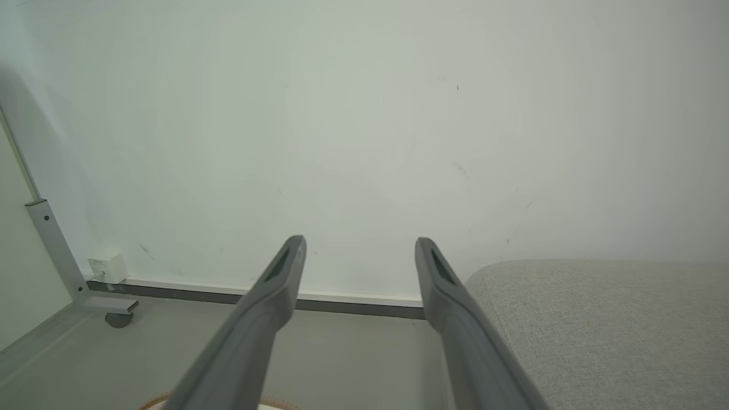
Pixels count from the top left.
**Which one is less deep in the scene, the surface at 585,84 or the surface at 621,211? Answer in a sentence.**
Comparing the surface at 585,84 and the surface at 621,211, the smaller distance from the camera belongs to the surface at 585,84.

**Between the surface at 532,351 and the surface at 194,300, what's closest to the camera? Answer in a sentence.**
Between the surface at 532,351 and the surface at 194,300, the one more in the foreground is the surface at 532,351.

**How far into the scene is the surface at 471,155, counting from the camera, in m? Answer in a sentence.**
The estimated depth of the surface at 471,155 from the camera is 0.598 m.

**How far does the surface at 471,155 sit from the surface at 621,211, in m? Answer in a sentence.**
As the crow flies, the surface at 621,211 to the surface at 471,155 is 0.368 m.

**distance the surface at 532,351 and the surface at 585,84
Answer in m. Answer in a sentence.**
The distance from the surface at 532,351 to the surface at 585,84 is 0.530 m.

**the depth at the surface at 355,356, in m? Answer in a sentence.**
The distance between the lens and the surface at 355,356 is 0.703 m.

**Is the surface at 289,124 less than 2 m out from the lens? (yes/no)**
Yes

